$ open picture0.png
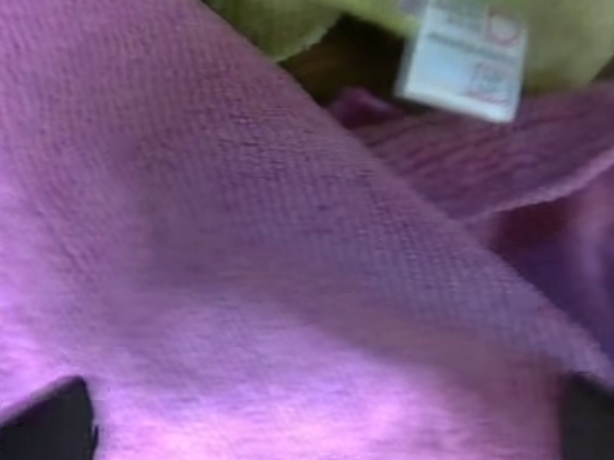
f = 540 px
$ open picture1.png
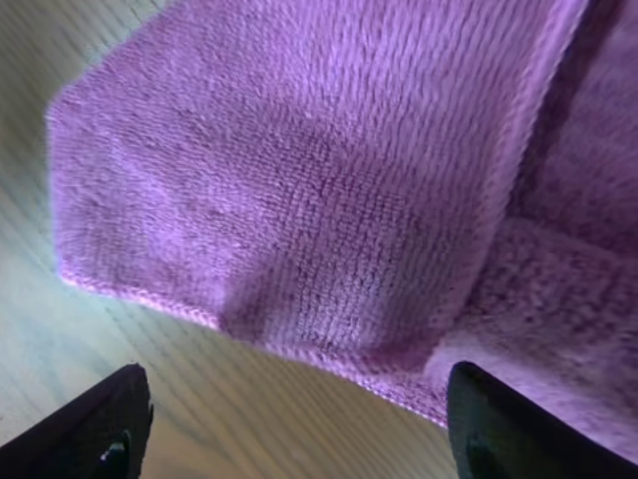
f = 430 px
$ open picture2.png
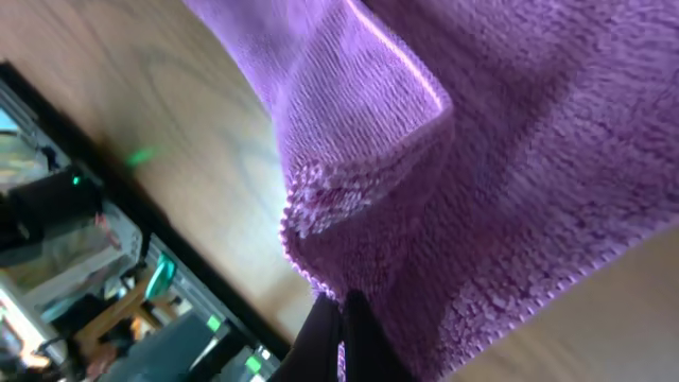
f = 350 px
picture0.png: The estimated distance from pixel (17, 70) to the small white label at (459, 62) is 84 mm.
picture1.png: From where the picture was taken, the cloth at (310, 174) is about 106 mm away.
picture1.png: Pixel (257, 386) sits 170 mm from the camera.
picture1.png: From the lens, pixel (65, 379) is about 196 mm away.
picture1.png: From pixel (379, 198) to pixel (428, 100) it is 24 mm.
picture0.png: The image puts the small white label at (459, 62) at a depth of 98 mm.
